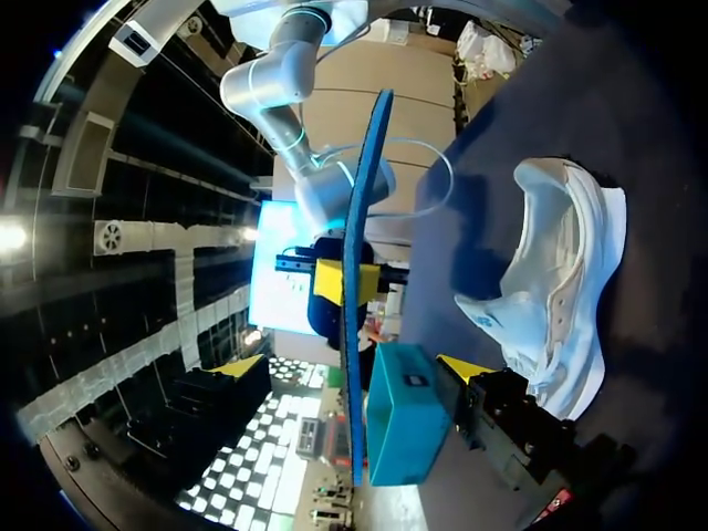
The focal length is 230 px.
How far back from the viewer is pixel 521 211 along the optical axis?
0.282 m

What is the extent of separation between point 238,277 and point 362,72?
6.087m

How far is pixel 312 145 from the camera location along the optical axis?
2047 millimetres

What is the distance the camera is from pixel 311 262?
0.762 ft

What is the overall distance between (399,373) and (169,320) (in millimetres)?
5430

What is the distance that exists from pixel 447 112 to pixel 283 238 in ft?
7.081

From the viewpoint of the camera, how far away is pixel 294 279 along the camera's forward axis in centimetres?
179.6

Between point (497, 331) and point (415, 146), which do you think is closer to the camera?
point (497, 331)

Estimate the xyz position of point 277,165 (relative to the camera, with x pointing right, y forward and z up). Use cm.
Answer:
(-73.8, 205.3, 103.7)

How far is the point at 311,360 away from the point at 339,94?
9.823 ft

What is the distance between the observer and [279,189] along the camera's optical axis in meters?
2.088

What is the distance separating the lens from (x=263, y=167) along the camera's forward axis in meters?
6.316

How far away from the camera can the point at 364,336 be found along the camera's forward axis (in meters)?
2.010

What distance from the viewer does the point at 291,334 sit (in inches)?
100.04

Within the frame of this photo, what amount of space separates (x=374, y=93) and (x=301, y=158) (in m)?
2.064

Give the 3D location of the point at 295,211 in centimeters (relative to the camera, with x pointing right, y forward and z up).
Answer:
(-45.0, 179.3, 47.2)

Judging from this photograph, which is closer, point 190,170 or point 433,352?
point 433,352

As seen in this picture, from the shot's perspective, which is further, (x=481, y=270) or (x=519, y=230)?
(x=481, y=270)

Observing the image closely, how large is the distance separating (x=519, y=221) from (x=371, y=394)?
2.411ft

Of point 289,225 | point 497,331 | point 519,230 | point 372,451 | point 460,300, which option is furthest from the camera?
point 289,225

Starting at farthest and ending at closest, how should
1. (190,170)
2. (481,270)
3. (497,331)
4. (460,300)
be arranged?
(190,170) > (481,270) > (460,300) > (497,331)

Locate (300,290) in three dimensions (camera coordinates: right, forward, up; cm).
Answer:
(-40.6, 179.7, -15.2)

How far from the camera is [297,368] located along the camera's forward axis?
615.3cm
